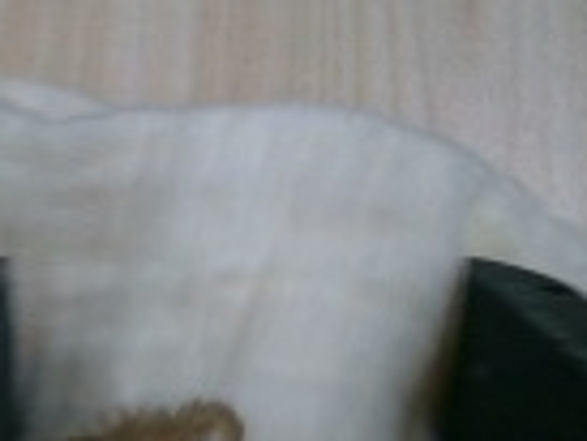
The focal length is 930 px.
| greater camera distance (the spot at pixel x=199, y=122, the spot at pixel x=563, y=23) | The spot at pixel x=563, y=23. |
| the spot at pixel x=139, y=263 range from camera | 96 mm. |
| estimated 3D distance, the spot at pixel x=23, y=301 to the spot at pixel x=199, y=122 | 36 mm. |
